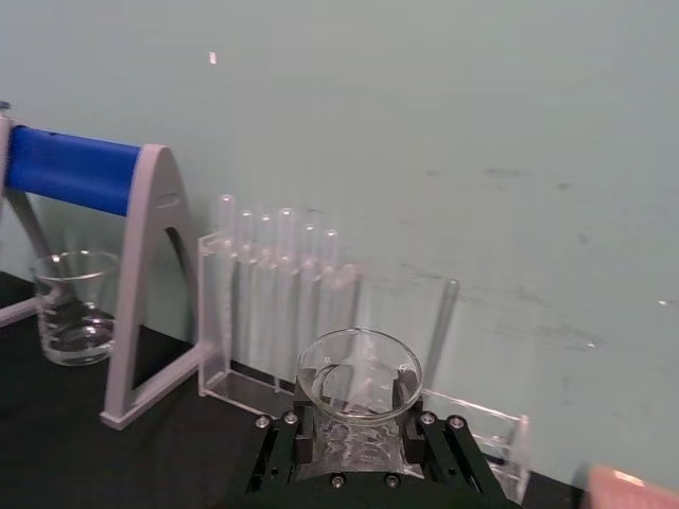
- estimated depth of the surface at 280,380: 50.6 cm
- estimated depth of the surface at 595,345: 35.9 cm
- estimated depth of the surface at 161,95: 47.5 cm
- estimated depth of the surface at 446,55: 34.4 cm
- estimated depth of the surface at 610,256: 33.5 cm
